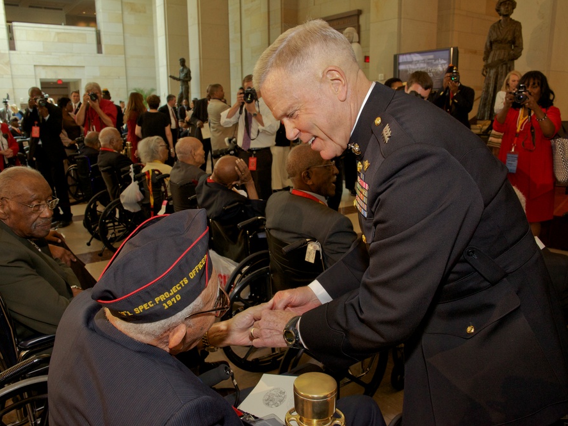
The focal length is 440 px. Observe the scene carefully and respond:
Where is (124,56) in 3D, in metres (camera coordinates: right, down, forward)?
(-6.70, -6.59, 18.47)

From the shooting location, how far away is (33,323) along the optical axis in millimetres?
1834

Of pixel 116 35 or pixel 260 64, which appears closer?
pixel 260 64

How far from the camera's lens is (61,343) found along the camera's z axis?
1004 millimetres

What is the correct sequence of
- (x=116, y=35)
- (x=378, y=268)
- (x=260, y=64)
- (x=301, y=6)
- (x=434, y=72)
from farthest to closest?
(x=116, y=35), (x=301, y=6), (x=434, y=72), (x=260, y=64), (x=378, y=268)

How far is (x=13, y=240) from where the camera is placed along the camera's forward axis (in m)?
1.90

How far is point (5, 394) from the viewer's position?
1.52 meters

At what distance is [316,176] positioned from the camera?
104 inches

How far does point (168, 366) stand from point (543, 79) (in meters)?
3.75

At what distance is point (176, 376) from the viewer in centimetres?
86

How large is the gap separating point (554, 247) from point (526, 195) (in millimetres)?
1223

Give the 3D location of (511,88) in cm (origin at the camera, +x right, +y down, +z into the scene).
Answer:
(241, -131, 471)

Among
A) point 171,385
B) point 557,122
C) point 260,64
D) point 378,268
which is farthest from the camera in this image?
point 557,122

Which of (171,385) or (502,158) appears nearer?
(171,385)

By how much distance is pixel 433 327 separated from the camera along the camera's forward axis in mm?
1055

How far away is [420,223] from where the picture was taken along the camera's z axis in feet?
2.96

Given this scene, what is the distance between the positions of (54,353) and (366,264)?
920 millimetres

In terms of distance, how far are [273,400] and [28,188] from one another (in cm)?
157

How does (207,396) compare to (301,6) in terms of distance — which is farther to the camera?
(301,6)

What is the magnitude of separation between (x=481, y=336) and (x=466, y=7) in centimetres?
1063

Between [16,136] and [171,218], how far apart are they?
1032 centimetres

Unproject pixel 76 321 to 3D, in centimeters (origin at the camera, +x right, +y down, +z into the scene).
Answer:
(-47, 25, 99)

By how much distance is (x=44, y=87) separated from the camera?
18628 millimetres
